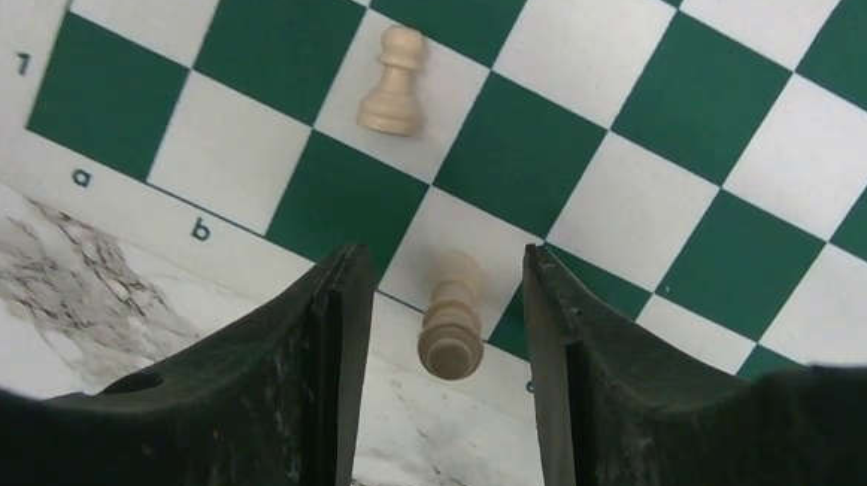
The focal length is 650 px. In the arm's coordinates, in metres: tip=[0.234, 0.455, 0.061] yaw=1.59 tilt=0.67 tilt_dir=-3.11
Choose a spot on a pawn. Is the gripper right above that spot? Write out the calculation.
Pawn: pixel (387, 106)
Going straight down, the gripper lands at: (452, 214)
Offset right in the image ~ -0.016 m
Offset up in the image ~ 0.032 m
Image right, in the arm's axes = (cos(yaw), sin(yaw)) = (cos(1.59), sin(1.59)) = (-0.019, 1.000)
Image up, in the arm's axes = (-sin(yaw), cos(yaw)) = (-1.000, -0.019)
Move = offset right * image right + offset up * image up = -0.016 * (-0.019, 1.000) + 0.032 * (-1.000, -0.019) = (-0.032, -0.017) m
Goal = tip + move = (0.234, 0.455) + (-0.032, -0.017) = (0.202, 0.438) m
Distance to move = sqrt((-0.032)**2 + (-0.017)**2) = 0.036 m
Lined up (within 0.02 m)? 0.036 >= 0.02, so no
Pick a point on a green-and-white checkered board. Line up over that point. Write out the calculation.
Green-and-white checkered board: pixel (751, 12)
Going straight down, the gripper lands at: (452, 214)
Offset right in the image ~ 0.081 m
Offset up in the image ~ 0.056 m
Image right, in the arm's axes = (cos(yaw), sin(yaw)) = (cos(1.59), sin(1.59)) = (-0.019, 1.000)
Image up, in the arm's axes = (-sin(yaw), cos(yaw)) = (-1.000, -0.019)
Move = offset right * image right + offset up * image up = 0.081 * (-0.019, 1.000) + 0.056 * (-1.000, -0.019) = (-0.058, 0.080) m
Goal = tip + move = (0.234, 0.455) + (-0.058, 0.080) = (0.176, 0.535) m
Distance to move = sqrt((-0.058)**2 + 0.080**2) = 0.099 m
Lined up before the move (within 0.02 m)? 0.099 >= 0.02, so no
